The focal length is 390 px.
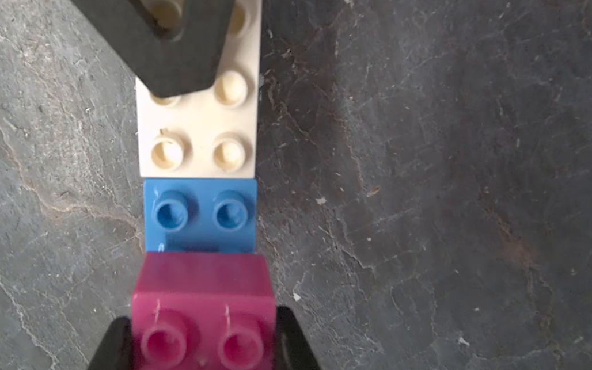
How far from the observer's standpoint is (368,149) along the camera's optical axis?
0.645ft

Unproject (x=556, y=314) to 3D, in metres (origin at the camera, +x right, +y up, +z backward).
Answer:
(0.128, -0.060, -0.256)

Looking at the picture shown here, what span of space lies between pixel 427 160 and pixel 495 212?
1.74 inches

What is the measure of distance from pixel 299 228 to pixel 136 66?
0.141 meters

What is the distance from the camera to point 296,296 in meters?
0.220

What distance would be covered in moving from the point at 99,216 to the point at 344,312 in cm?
13.7

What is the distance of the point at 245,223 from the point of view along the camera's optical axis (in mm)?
102

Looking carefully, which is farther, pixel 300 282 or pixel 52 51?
pixel 300 282

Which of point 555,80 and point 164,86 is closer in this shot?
point 164,86

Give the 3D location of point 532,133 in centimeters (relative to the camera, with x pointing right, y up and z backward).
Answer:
(10.4, 2.4, -21.2)

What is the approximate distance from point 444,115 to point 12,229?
8.47 inches

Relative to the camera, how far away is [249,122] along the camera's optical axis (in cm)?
9.6

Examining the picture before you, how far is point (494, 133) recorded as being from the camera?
20.7 cm

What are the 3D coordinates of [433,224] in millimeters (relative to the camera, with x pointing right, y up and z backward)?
(64, -16, -220)

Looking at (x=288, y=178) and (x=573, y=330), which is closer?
(x=288, y=178)

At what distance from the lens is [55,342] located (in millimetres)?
201

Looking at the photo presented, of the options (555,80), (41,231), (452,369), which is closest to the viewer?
(41,231)

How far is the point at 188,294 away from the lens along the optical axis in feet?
0.266

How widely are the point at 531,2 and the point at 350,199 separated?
0.109 meters

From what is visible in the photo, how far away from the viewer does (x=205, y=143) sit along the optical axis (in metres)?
0.095

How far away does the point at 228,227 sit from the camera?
100mm

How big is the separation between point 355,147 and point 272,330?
121mm

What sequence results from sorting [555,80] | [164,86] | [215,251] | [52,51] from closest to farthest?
[164,86], [215,251], [52,51], [555,80]
